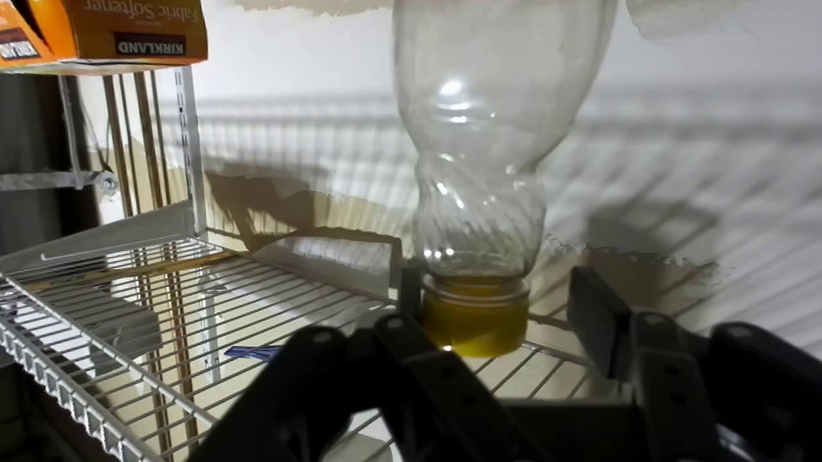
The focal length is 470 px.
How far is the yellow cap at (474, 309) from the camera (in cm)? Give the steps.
True size ≈ 2.3 cm
Opposite edges: (472, 356), (476, 283)
Apparent size = √((476 − 472)² + (356 − 283)²) = 73 px
Depth = focal length × true size / apparent size = 470 × 2.3 / 73 = 14.8 cm
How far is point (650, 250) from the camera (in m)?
0.384
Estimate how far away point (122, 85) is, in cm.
90.6
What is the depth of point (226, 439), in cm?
8.3
